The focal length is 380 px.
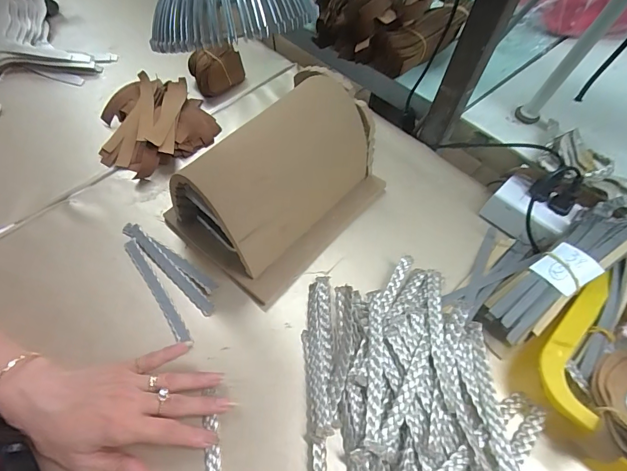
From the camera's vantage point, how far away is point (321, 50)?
0.530 metres

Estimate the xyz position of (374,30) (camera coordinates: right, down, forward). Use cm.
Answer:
(7.1, -24.7, 47.1)

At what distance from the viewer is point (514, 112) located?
488 millimetres

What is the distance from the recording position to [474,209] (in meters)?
0.449

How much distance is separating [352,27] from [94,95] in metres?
0.378

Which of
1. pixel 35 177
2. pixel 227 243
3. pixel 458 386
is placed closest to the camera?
pixel 458 386

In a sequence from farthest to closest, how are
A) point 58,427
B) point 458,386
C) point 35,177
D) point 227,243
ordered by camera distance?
point 35,177, point 227,243, point 458,386, point 58,427

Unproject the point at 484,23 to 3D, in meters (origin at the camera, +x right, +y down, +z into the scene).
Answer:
(0.151, -0.190, 0.361)

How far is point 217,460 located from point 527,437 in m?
0.253

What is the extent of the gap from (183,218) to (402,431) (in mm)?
290

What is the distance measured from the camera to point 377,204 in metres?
0.445

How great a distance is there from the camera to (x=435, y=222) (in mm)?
437

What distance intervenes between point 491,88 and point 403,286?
30.0cm

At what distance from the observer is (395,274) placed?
38.5 centimetres

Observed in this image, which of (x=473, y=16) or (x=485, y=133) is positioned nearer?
(x=473, y=16)

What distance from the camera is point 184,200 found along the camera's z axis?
1.276 feet

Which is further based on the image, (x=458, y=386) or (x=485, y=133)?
(x=485, y=133)

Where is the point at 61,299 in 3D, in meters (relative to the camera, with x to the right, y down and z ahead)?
(-0.264, 0.067, 0.371)

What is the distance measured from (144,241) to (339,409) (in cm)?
25.8

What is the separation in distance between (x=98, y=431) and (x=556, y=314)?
15.45 inches

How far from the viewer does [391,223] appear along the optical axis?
0.437 meters

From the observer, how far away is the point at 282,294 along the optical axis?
383 millimetres

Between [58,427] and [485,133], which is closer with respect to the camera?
[58,427]
